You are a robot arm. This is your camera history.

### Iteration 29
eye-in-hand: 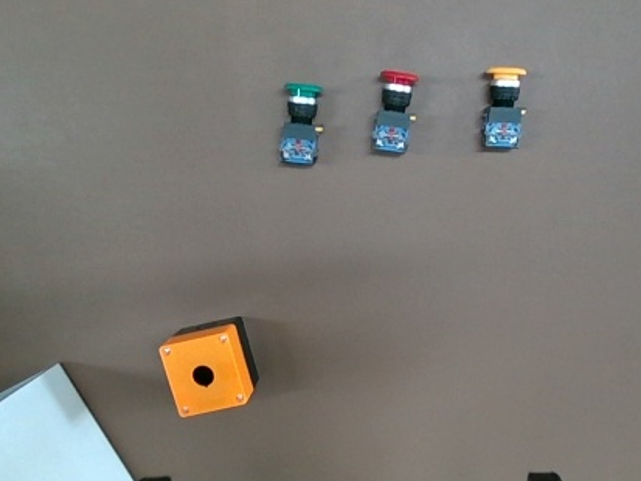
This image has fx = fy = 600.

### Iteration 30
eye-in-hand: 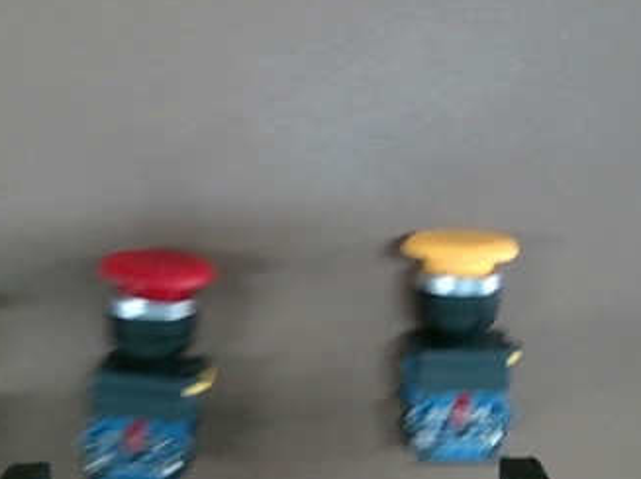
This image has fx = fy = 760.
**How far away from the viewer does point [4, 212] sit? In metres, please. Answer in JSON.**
{"value_m": 0.274}

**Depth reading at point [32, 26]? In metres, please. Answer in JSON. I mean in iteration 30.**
{"value_m": 0.267}

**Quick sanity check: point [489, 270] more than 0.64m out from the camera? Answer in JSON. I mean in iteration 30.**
{"value": false}

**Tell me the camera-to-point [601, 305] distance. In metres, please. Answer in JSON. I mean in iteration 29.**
{"value_m": 0.618}

